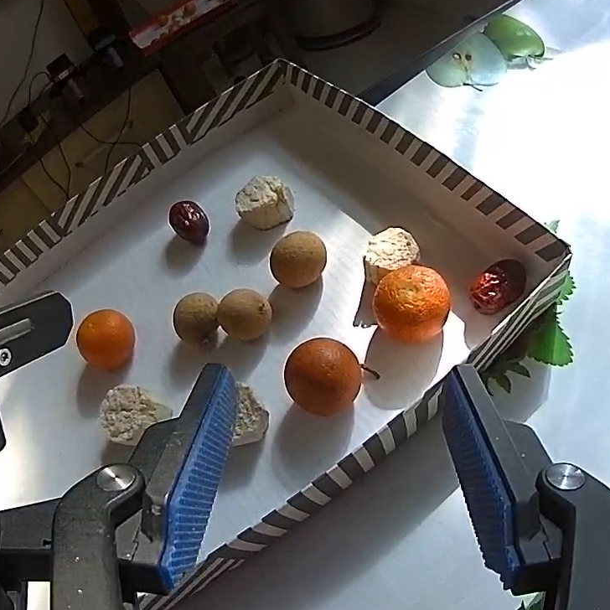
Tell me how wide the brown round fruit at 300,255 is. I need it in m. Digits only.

0.028

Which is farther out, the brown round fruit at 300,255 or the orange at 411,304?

brown round fruit

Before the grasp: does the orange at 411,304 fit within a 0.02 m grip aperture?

no

